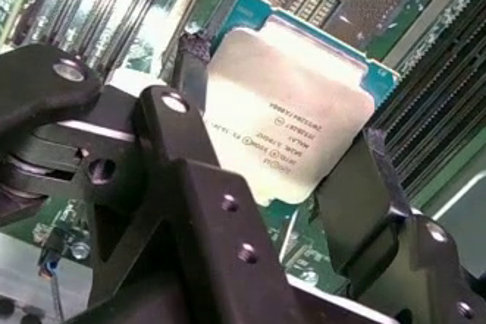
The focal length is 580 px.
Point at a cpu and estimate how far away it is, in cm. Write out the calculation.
Location: (310, 144)
Edges: (208, 69), (347, 147)
Size in the image = √((347 - 208)² + (147 - 69)²) = 159 px
Actual size ≈ 4.2 cm
Depth = focal length · actual size / size in the image = 580 · 4.2 / 159 = 15.3 cm
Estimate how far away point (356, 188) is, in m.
0.145
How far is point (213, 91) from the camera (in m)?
0.143
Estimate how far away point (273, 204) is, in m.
0.167
